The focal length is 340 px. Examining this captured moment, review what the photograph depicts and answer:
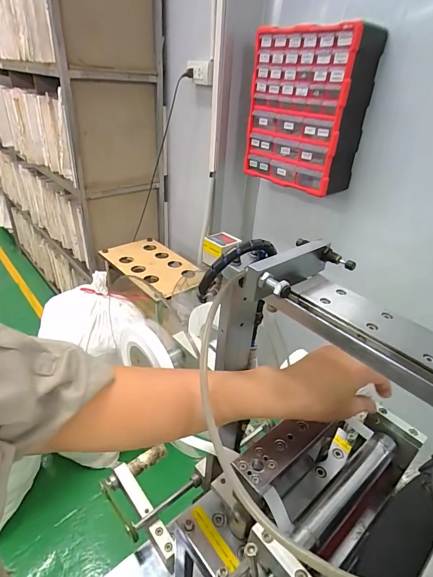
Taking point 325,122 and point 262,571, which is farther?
point 325,122

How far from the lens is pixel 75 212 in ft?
5.223

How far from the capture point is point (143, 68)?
1289mm

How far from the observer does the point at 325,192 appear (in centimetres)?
110.7

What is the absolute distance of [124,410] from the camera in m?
0.303

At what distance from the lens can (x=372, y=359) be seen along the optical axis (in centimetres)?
24.1

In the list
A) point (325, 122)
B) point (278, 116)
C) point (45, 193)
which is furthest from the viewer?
point (45, 193)

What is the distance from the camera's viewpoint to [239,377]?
12.92 inches

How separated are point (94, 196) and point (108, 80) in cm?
45.6

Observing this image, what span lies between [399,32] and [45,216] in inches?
73.46

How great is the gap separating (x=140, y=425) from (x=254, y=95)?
1190 millimetres

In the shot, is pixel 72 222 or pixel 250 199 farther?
pixel 72 222

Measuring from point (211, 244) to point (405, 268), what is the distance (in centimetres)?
159.5

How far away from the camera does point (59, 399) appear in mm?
272

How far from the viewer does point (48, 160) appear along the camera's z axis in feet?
5.480

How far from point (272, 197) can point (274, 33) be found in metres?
0.593

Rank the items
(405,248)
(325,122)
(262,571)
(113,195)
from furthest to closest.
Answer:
(405,248) → (113,195) → (325,122) → (262,571)

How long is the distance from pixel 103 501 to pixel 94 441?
120.9cm

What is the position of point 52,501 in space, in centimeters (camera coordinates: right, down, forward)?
(-60.4, 78.4, 125.0)

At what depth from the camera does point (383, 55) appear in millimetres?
990

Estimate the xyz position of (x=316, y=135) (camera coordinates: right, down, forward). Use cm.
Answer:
(31.4, -48.0, 106.2)

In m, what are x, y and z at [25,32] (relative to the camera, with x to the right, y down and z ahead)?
(-0.784, -1.051, 1.392)

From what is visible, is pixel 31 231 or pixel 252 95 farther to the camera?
pixel 31 231
